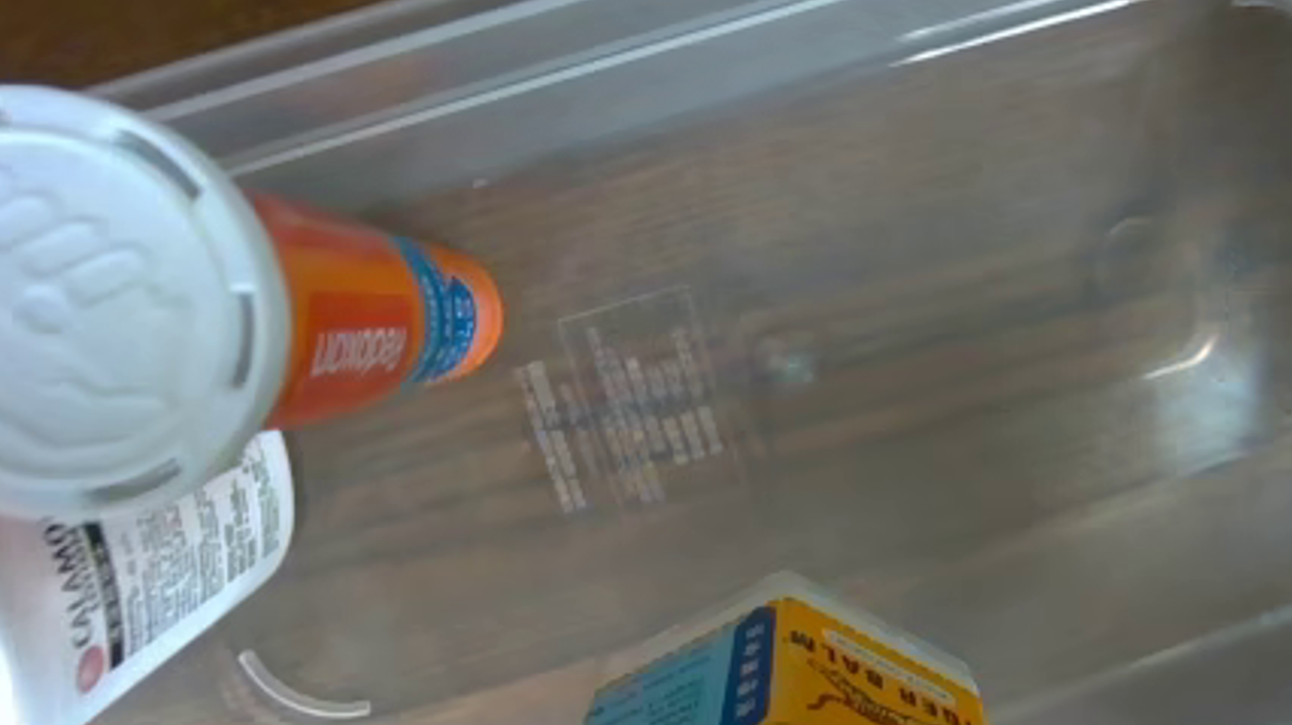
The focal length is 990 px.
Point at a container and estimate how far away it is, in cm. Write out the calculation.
Pixel: (98, 310)
Edges: (51, 514), (207, 158)
Span in the image = sqrt((207 - 51)^2 + (514 - 158)^2) = 389 px
Physical span: about 3.2 cm
Depth = focal length * physical span / span in the image = 990 * 3.2 / 389 = 8.1 cm
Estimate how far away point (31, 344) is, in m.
0.078
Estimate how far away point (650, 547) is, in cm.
23.3
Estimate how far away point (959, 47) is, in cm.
21.5
